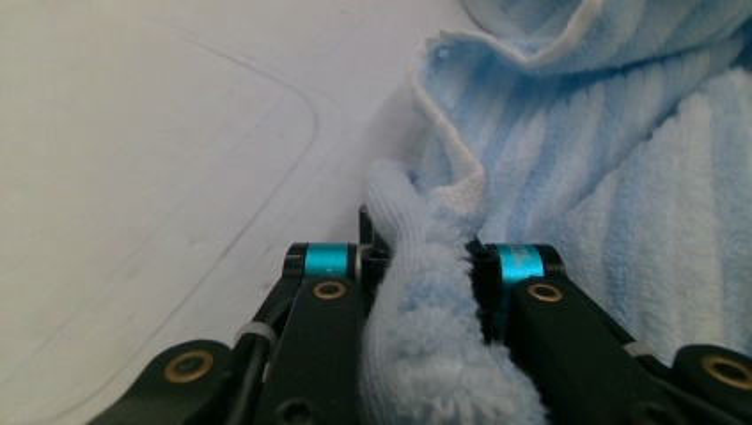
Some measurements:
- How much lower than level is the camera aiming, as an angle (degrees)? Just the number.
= 59
